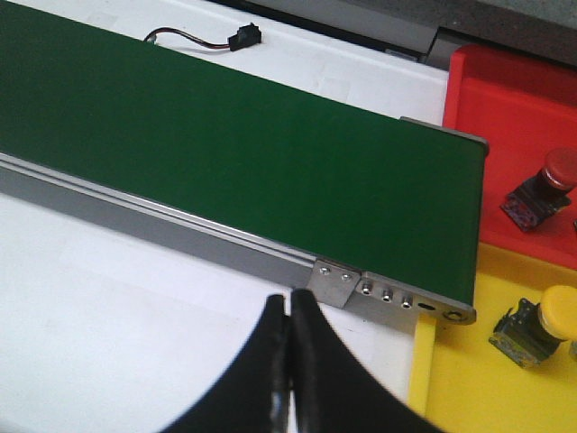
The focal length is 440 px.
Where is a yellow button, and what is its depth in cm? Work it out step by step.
Location: (560, 298)
Edge pixels: (558, 285), (558, 337)
Span in the image = 337 - 285 = 52 px
Physical span: about 3.5 cm
Distance = focal length * physical span / span in the image = 440 * 3.5 / 52 = 29.6 cm
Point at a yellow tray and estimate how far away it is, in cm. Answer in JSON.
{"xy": [467, 387], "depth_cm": 33.8}
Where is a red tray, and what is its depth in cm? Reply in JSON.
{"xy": [511, 99], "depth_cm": 51.1}
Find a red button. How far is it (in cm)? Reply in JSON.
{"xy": [562, 158], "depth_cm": 36.7}
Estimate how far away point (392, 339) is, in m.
0.35
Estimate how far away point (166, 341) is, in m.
0.34
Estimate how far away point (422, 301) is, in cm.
30.6
